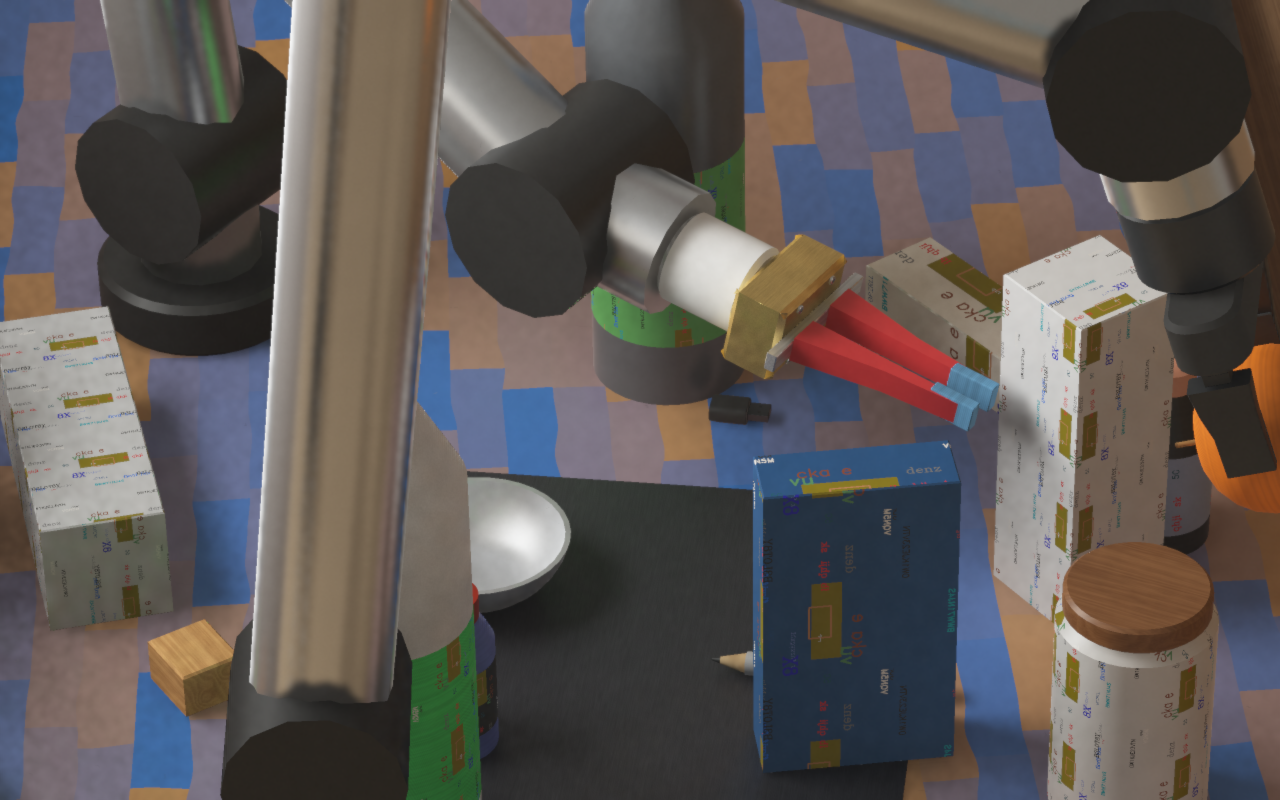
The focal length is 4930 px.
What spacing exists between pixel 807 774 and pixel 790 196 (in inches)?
21.44

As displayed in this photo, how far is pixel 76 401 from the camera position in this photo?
8.850 ft

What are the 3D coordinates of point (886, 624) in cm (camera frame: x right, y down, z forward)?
(12.4, 11.3, 248.6)

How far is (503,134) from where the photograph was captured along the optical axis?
8.594 ft

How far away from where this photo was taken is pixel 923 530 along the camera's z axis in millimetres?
2454

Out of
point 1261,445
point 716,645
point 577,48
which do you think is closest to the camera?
point 1261,445

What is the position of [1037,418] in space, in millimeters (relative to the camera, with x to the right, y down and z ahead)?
(208, 10, 2574)

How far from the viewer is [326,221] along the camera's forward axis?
6.802 ft

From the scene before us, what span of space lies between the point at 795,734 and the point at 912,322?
1.258 feet

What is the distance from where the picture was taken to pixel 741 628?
2632 mm

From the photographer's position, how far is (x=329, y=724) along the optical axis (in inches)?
87.03

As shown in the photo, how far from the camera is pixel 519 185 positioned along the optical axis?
2.591 m

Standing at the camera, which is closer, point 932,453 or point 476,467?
point 932,453

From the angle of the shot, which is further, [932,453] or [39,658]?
[39,658]

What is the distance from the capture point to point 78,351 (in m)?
2.736

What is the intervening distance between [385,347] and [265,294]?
0.735 meters

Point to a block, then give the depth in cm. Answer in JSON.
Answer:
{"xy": [192, 666], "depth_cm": 257.1}

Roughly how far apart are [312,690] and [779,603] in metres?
0.335
